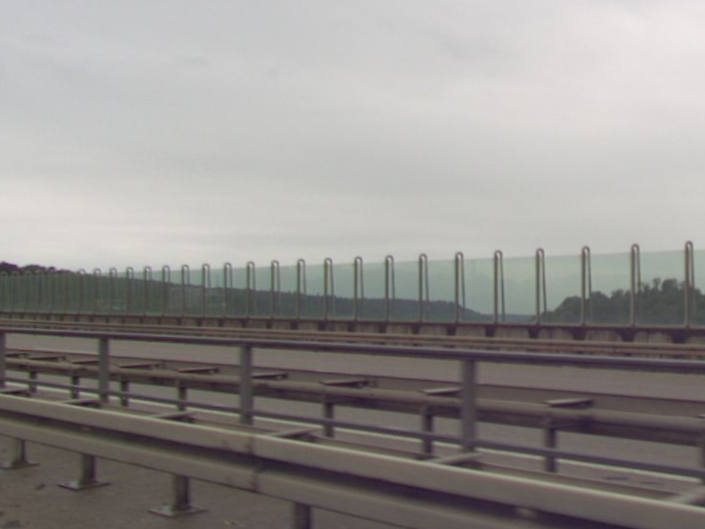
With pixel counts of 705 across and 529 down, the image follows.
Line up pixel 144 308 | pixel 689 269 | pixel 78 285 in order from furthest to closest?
pixel 78 285 → pixel 144 308 → pixel 689 269

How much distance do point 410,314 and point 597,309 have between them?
9278mm

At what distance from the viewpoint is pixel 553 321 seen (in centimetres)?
3217

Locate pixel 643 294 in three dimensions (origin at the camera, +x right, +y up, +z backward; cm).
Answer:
(884, -90, -2926)

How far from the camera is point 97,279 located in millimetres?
60035

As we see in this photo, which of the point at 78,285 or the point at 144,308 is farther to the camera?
the point at 78,285

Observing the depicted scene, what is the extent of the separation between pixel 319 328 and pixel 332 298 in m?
1.34

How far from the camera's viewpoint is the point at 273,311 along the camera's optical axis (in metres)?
45.6

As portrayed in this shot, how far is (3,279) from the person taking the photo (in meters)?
71.2

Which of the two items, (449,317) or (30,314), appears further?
(30,314)

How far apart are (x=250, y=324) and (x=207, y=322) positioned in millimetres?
3754

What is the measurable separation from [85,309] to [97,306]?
7.26 ft

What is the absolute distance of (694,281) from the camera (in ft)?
91.5

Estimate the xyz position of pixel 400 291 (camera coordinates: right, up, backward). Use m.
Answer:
(1.90, -1.02, -38.87)

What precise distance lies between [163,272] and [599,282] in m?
28.5

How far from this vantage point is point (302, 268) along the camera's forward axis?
145 feet

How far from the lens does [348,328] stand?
4095cm

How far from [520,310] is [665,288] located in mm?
6008

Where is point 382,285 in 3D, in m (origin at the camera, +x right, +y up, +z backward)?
(1.25, -0.80, -38.97)

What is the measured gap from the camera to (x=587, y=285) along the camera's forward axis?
3129 centimetres

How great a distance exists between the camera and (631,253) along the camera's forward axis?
2965 cm

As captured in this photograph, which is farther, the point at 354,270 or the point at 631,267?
the point at 354,270

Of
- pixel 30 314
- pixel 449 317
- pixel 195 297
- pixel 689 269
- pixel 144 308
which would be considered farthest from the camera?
pixel 30 314
